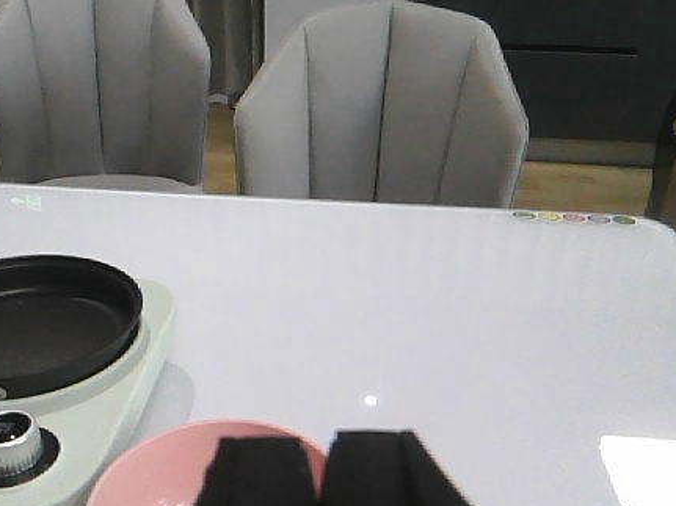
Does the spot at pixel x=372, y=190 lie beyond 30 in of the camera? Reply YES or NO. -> YES
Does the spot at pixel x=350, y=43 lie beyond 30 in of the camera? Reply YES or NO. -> YES
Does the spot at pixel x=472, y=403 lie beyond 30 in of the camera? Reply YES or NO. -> NO
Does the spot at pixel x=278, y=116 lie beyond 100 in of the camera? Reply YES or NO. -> NO
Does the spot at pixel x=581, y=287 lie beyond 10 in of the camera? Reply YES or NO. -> YES
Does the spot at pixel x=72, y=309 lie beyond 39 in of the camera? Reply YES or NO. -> NO
